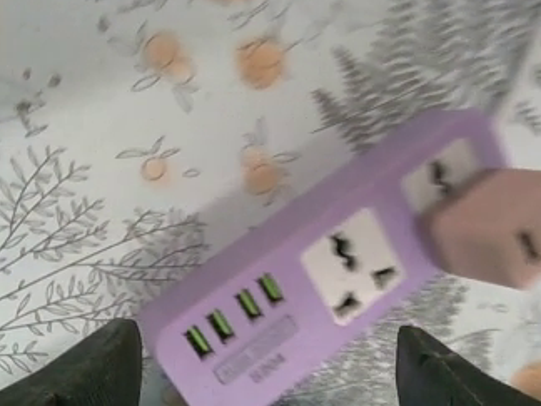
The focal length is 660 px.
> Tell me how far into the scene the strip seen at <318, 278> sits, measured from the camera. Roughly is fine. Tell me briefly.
Roughly 24 cm.
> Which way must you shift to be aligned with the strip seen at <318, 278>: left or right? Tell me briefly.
Right.
